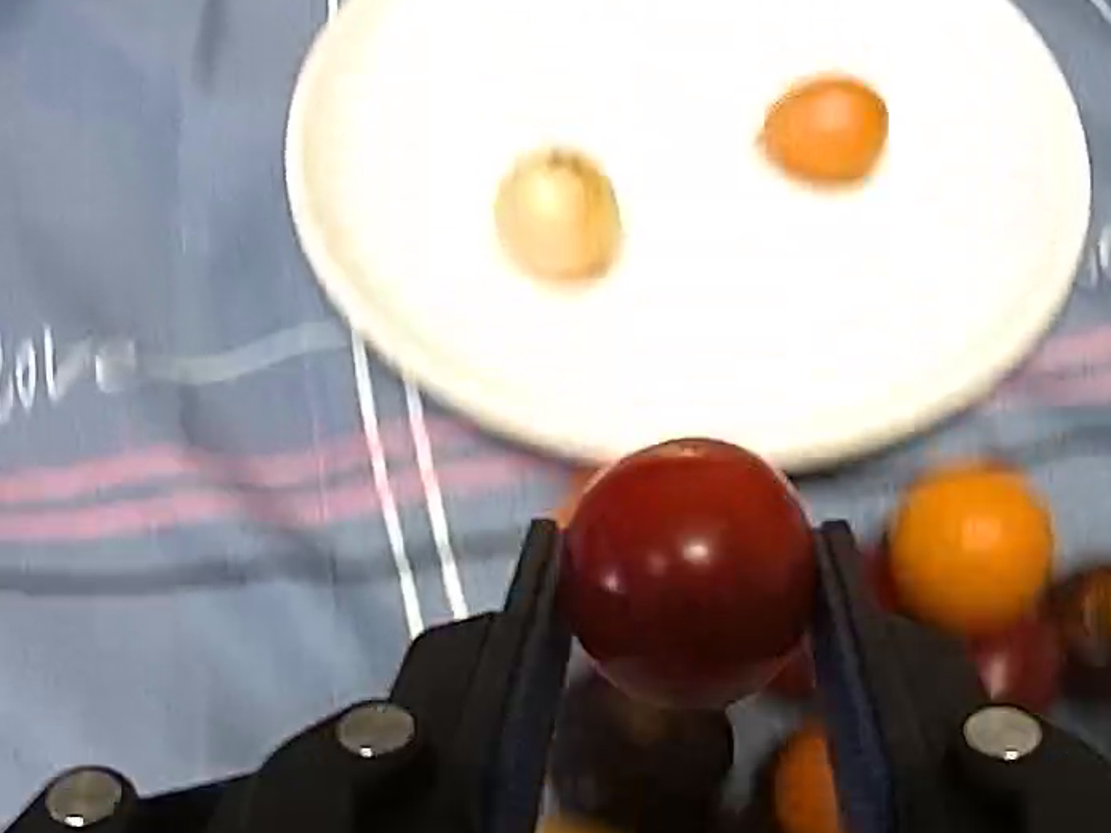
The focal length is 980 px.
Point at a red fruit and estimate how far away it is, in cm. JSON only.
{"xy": [688, 568], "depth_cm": 10.5}
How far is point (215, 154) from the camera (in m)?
0.32
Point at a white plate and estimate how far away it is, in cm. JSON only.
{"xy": [429, 50], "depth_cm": 33.3}
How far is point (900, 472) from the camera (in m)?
0.27
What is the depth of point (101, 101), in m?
0.33
